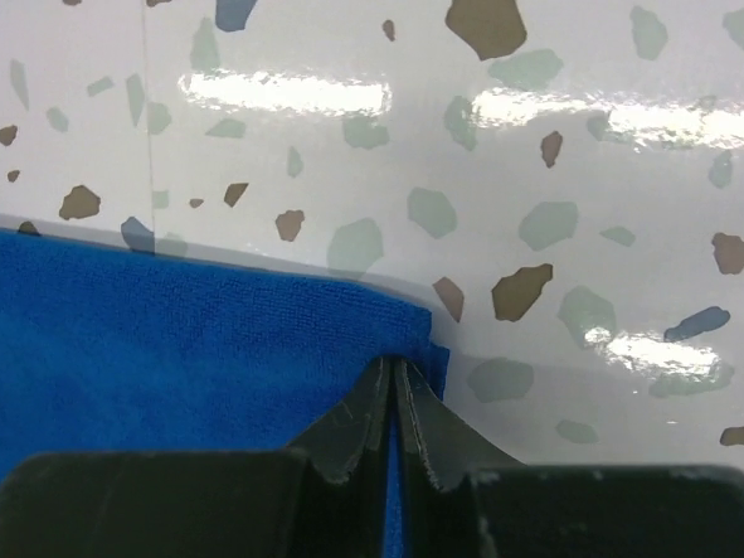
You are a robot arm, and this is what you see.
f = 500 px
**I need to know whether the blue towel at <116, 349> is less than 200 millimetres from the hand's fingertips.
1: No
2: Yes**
2

